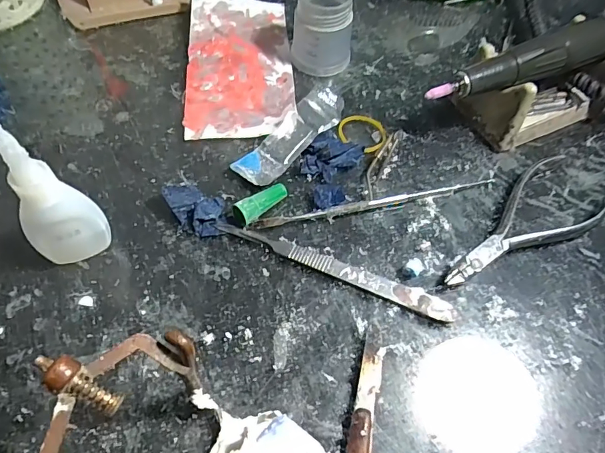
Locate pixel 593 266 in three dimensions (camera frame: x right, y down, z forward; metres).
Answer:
(0.166, 0.023, 0.256)

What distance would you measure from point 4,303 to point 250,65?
0.218 metres

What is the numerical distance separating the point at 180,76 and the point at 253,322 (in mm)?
192

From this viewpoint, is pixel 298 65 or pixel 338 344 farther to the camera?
pixel 298 65

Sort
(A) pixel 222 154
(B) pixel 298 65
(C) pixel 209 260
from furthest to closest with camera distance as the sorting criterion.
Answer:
(B) pixel 298 65 → (A) pixel 222 154 → (C) pixel 209 260

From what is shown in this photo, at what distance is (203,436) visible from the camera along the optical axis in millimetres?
198

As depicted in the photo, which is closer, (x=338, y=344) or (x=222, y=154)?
(x=338, y=344)

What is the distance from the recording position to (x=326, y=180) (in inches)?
10.95

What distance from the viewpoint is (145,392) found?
20.8cm

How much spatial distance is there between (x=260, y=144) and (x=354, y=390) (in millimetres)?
160

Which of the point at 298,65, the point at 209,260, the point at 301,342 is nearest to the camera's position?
the point at 301,342

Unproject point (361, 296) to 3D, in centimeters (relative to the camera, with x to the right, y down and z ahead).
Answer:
(3.1, 3.7, 23.9)

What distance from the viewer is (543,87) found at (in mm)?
323

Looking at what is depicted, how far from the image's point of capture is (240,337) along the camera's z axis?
0.223m

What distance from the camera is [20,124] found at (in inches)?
11.44

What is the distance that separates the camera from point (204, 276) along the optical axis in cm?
24.2

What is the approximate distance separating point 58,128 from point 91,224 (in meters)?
0.103

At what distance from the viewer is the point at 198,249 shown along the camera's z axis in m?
0.249

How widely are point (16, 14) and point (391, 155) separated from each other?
0.976ft

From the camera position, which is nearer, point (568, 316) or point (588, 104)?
point (568, 316)

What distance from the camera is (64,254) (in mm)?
230

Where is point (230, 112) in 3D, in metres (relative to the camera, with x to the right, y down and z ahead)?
(-0.048, -0.077, 0.303)

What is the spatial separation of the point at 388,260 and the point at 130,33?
0.264 m
